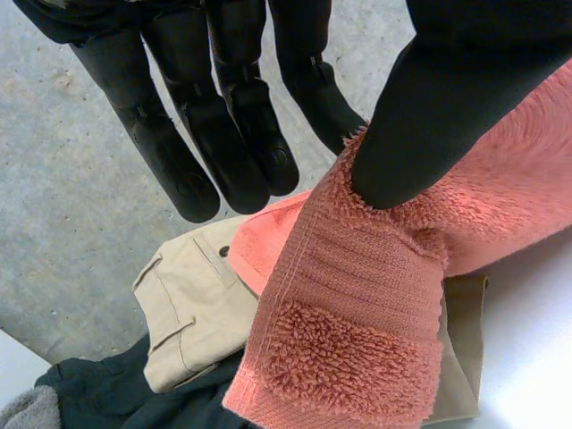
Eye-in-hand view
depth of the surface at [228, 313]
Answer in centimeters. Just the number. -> 34.0
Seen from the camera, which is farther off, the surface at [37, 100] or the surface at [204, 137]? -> surface at [37, 100]
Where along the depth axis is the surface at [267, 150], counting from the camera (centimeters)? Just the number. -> 13.0
